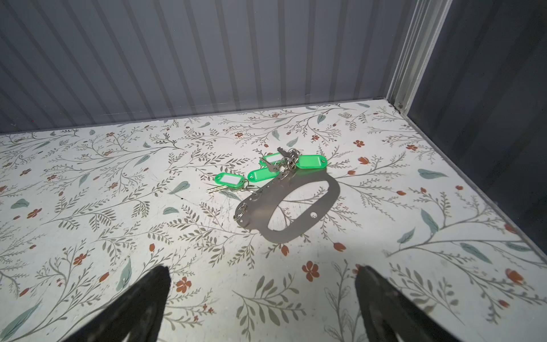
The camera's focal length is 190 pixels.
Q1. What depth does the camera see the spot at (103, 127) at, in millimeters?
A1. 452 mm.

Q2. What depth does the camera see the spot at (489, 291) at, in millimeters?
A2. 163 mm.

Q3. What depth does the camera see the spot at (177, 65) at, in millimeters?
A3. 419 mm.

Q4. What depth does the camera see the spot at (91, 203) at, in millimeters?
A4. 285 mm.

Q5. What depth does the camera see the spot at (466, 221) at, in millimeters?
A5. 206 mm.

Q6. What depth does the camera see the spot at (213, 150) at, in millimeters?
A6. 347 mm.

